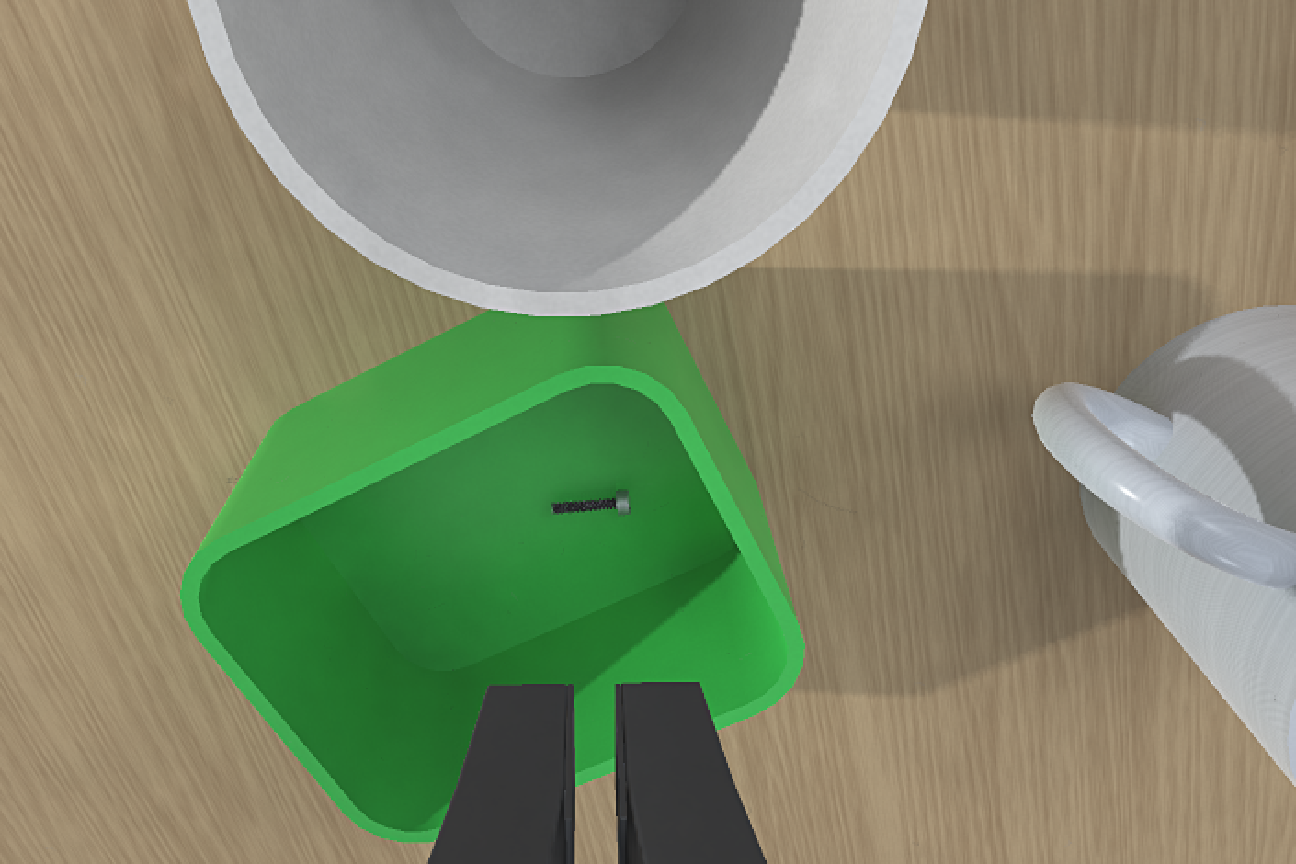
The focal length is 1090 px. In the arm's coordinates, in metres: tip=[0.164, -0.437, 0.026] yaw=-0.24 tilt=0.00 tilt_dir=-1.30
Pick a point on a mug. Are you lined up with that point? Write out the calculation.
Mug: at (1285, 464)
Going straight down, the gripper lands at: (589, 369)
Offset right in the picture: about 0.122 m
Offset up in the picture: about 0.000 m
Picture right, in the arm's axes = (cos(yaw), sin(yaw)) = (cos(-0.24), sin(-0.24)) = (0.971, -0.238)
Picture up, in the arm's axes = (-sin(yaw), cos(yaw)) = (0.238, 0.971)
Move = offset right * picture right + offset up * picture up = 0.122 * (0.971, -0.238) + 0.000 * (0.238, 0.971) = (0.118, -0.029) m
Goal = tip + move = (0.164, -0.437) + (0.118, -0.029) = (0.282, -0.466) m
Distance to move = sqrt(0.118^2 + (-0.029)^2) = 0.122 m
Lined up (within 0.02 m)? 0.122 >= 0.02, so no
